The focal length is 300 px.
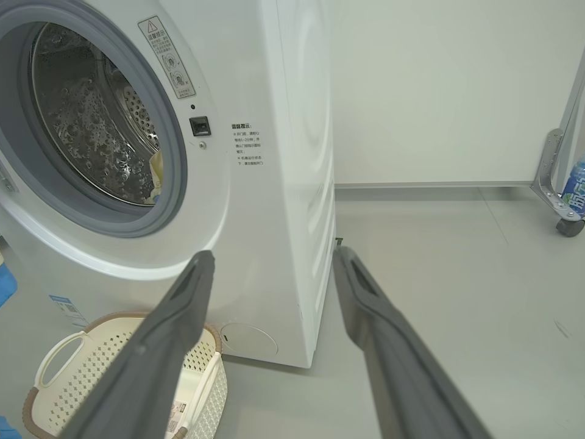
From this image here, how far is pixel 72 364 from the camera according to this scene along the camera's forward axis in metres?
0.492

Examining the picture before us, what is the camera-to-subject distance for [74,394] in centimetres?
48.8

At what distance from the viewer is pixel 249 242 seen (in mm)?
391

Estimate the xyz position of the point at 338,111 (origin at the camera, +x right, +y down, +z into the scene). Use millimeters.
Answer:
(126, -296, 828)

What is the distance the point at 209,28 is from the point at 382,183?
76.2 cm

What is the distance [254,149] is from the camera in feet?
1.037

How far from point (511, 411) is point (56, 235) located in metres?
0.809

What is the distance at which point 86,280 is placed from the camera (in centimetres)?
52.7

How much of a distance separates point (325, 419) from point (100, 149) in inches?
24.04

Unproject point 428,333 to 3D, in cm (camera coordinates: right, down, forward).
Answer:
(26.8, 22.4, 60.1)

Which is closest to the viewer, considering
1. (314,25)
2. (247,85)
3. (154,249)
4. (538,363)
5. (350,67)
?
(247,85)

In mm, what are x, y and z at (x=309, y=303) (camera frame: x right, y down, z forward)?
(28, 142, 502)

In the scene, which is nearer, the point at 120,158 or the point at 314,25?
the point at 314,25

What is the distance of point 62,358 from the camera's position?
61.5cm

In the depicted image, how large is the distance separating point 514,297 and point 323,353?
42.9 cm

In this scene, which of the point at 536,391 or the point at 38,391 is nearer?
the point at 38,391

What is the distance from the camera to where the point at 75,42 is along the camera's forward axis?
1.479 ft

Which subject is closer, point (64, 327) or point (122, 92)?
point (122, 92)

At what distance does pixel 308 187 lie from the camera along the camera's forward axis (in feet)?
1.463

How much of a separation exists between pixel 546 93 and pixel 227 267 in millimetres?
884

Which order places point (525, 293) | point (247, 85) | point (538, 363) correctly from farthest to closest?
point (525, 293), point (538, 363), point (247, 85)

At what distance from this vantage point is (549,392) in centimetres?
48.6

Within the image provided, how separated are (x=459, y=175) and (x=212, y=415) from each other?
87.4 cm
